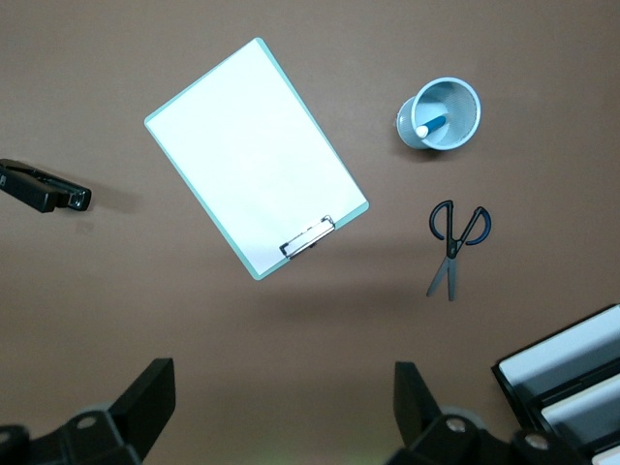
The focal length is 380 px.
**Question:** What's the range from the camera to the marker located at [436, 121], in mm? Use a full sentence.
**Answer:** The depth of the marker located at [436, 121] is 534 millimetres.

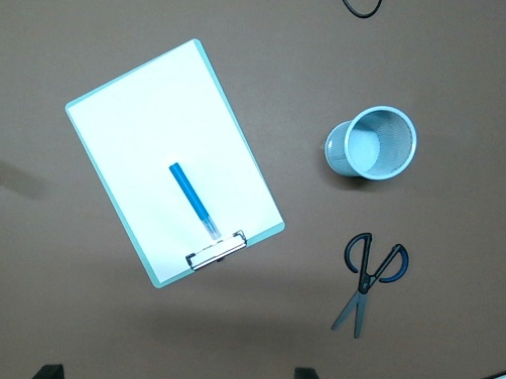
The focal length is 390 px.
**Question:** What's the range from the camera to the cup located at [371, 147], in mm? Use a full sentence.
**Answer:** The depth of the cup located at [371, 147] is 565 millimetres.

